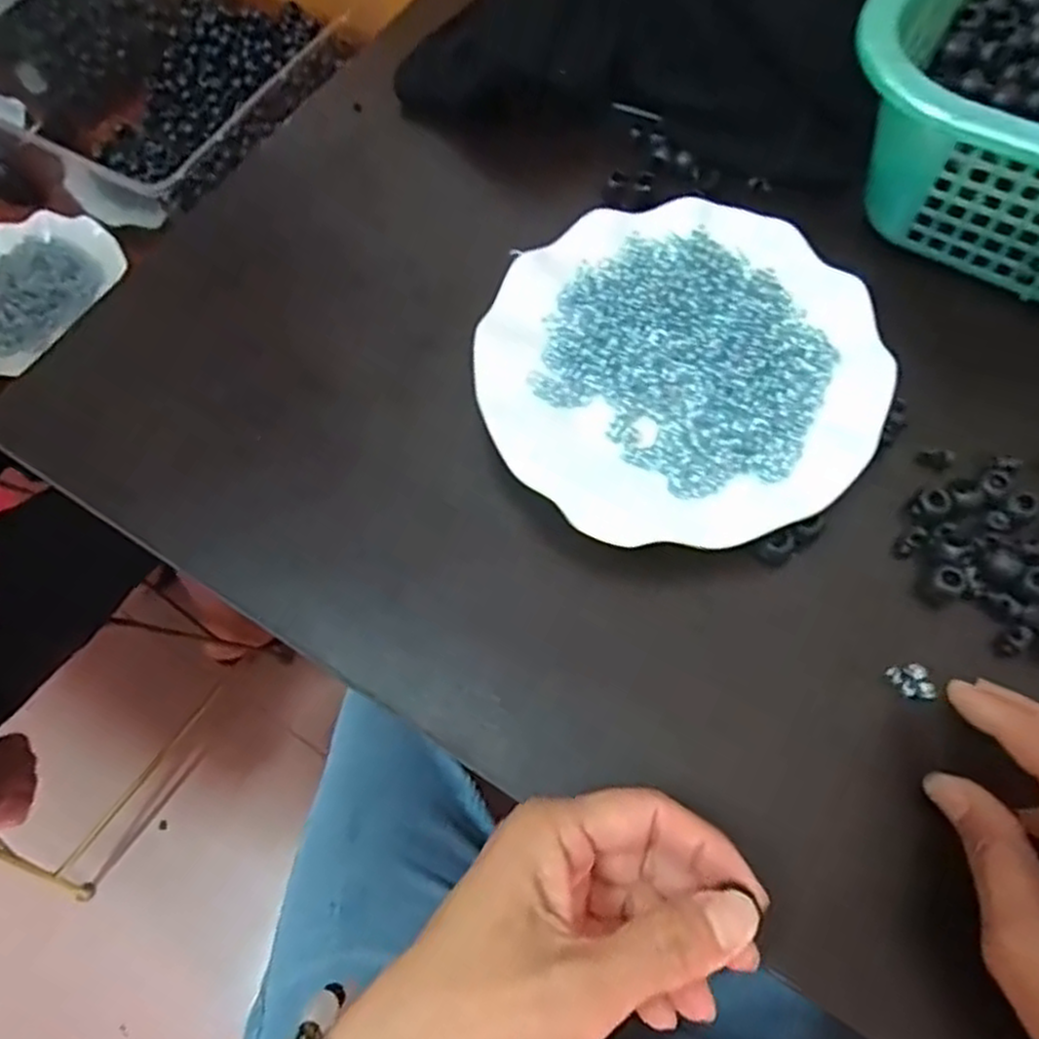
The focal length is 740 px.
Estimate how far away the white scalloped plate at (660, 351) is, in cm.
35.0
